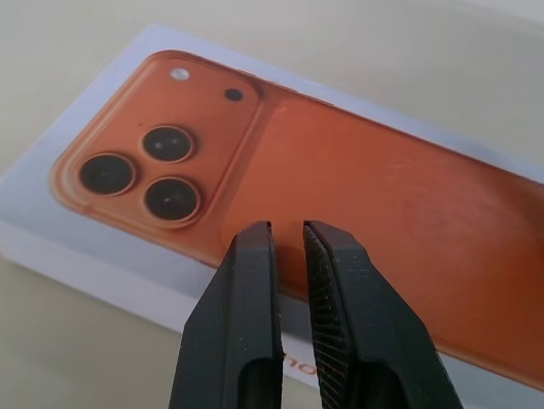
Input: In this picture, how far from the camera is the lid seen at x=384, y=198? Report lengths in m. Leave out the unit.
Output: 0.124
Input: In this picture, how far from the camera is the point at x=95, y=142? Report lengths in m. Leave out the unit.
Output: 0.113
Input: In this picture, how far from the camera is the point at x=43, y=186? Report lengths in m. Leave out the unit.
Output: 0.103
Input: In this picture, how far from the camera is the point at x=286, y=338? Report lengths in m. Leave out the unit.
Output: 0.093
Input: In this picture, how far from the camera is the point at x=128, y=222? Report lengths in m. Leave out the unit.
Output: 0.103
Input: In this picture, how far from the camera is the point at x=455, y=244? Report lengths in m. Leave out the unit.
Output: 0.118
